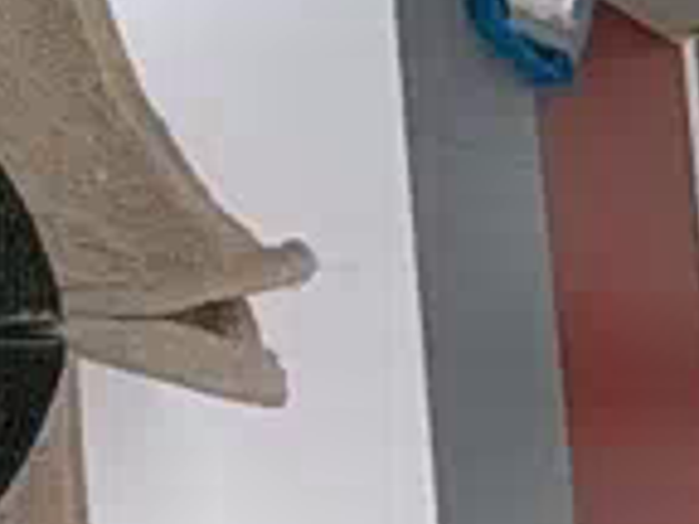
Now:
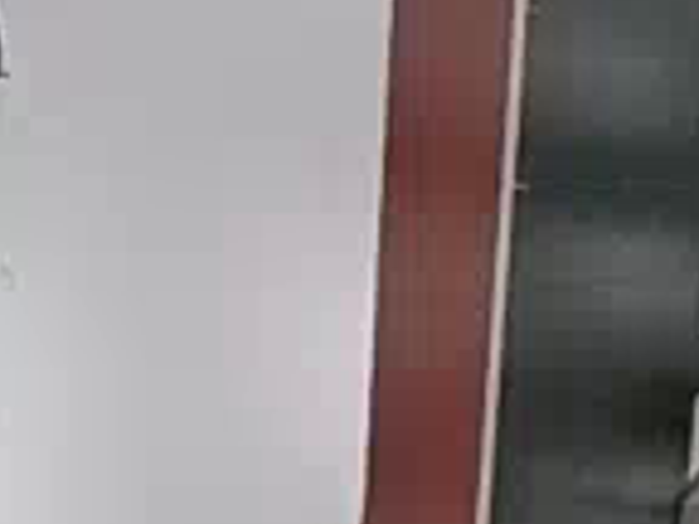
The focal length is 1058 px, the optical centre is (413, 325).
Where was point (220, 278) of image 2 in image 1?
out of view
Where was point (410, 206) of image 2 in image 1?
[617, 439]
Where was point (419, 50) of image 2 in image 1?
[601, 281]
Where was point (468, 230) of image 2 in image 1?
[688, 453]
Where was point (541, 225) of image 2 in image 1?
out of view
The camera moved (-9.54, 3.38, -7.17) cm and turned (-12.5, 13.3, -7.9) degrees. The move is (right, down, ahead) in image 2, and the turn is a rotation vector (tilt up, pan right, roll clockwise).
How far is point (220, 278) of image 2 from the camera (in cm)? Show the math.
In image 1: out of view, so can't triangulate
Depth by eye: about 43.6 cm
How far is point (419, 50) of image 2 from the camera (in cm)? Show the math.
In image 1: (601, 281)
Lens distortion: small
Corrected for the turn = (601, 281) rotated by (12.5, -13.3, 7.9) degrees = (376, 56)
Parallax in x = 376 - 419 = -43 px
Pixels from centre = 376 - 413 = -37 px
Depth = (focal length * move right - pixels from centre * move ahead) / parallax = (1058 * (-9.54) - (-37) * (-7.17)) / (-43) = (-10093.32 - 265.29) / (-43) = -10358.61 / (-43) = 240.9 cm
